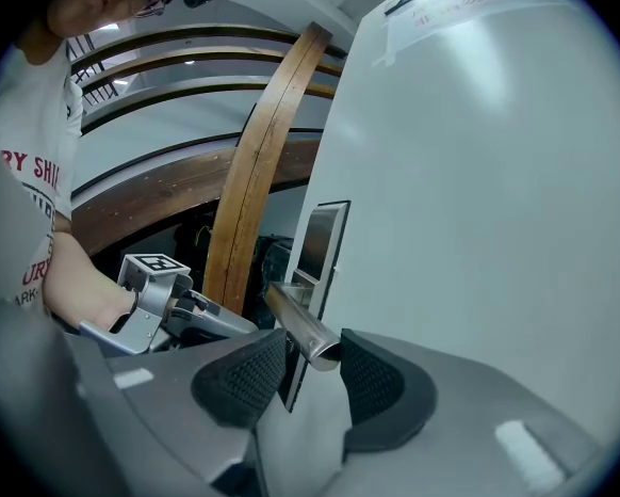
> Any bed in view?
no
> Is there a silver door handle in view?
yes
